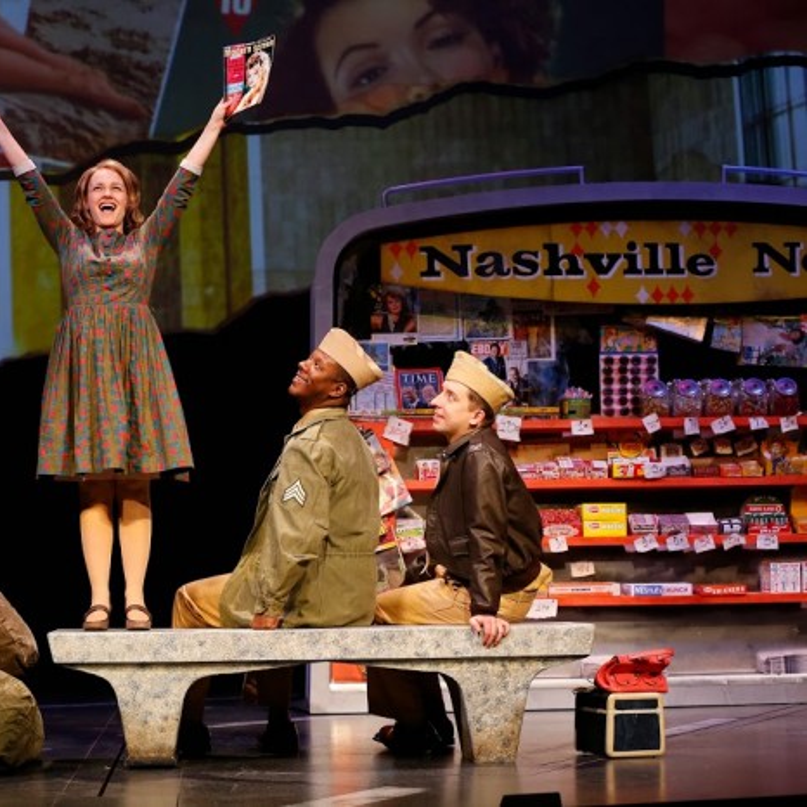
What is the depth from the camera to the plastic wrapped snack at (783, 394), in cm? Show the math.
Opposite edges: (785, 377), (785, 415)
True size parallel to the image plane: about 17.1 cm
Size in pixels = 415 - 377 = 38 px
Focal length: about 3030 px
Distance = focal length * true size / size in pixels = 3030 * 17.1 / 38 = 1363.5 cm
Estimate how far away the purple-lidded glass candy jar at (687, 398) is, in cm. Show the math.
Opposite edges: (686, 379), (686, 417)
True size parallel to the image plane: about 16.5 cm
Size in pixels = 417 - 379 = 38 px
Distance = focal length * true size / size in pixels = 3030 * 16.5 / 38 = 1315.7 cm
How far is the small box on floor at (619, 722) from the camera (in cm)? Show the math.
Opposite edges: (574, 722), (664, 722)
True size parallel to the image plane: about 29.2 cm
Size in pixels = 664 - 574 = 90 px
Distance = focal length * true size / size in pixels = 3030 * 29.2 / 90 = 983.1 cm
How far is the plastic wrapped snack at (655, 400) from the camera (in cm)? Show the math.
Opposite edges: (658, 379), (658, 415)
True size parallel to the image plane: about 15.9 cm
Size in pixels = 415 - 379 = 36 px
Distance = focal length * true size / size in pixels = 3030 * 15.9 / 36 = 1338.2 cm
